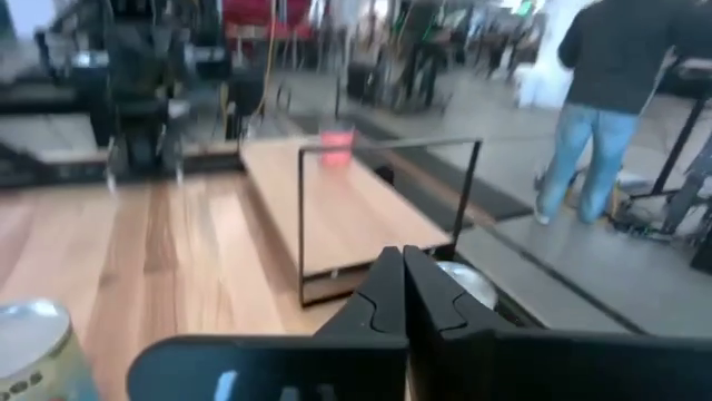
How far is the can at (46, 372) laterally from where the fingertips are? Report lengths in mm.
Left by 198 mm
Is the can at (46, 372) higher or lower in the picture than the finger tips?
Lower
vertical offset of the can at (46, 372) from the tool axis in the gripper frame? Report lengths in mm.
Down by 114 mm
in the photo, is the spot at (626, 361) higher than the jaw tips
No
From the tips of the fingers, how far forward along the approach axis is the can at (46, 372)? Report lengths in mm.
67 mm
